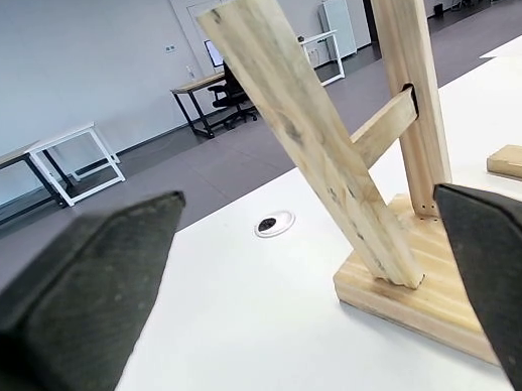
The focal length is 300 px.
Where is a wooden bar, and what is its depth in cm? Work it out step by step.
Pixel: (276, 87)
Opposite edges: (294, 161), (345, 127)
Size in pixels = sqrt((345 - 294)^2 + (161 - 127)^2) = 61 px
Actual size: about 3.5 cm
Distance from the camera = focal length * actual size / size in pixels = 300 * 3.5 / 61 = 17.2 cm
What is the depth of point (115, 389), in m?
0.06
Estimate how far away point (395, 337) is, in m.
0.23
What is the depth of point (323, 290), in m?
0.29
